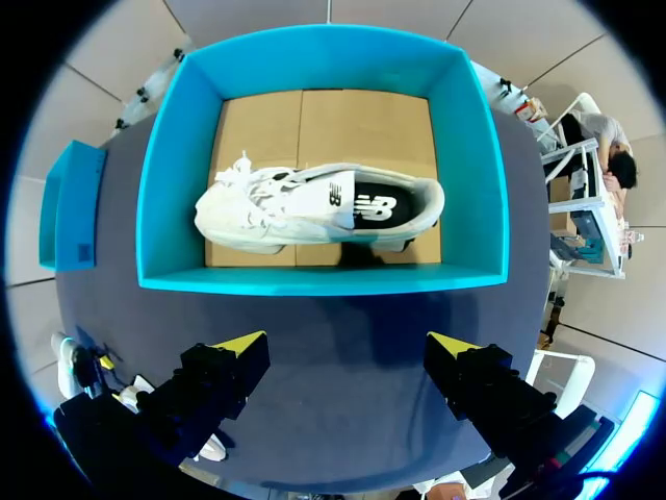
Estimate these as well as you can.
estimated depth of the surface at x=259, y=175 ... 19.8cm
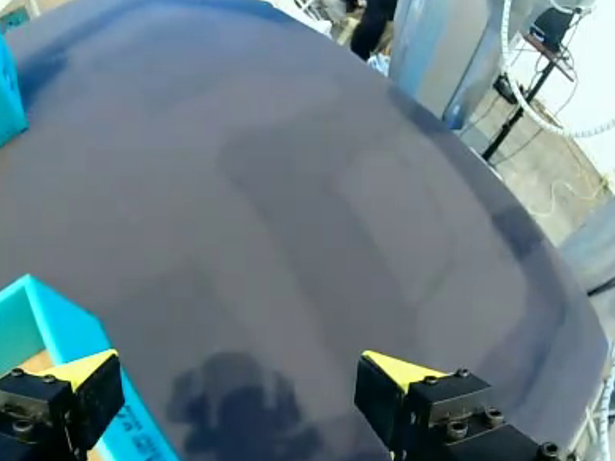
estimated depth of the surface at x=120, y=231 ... 37.8cm
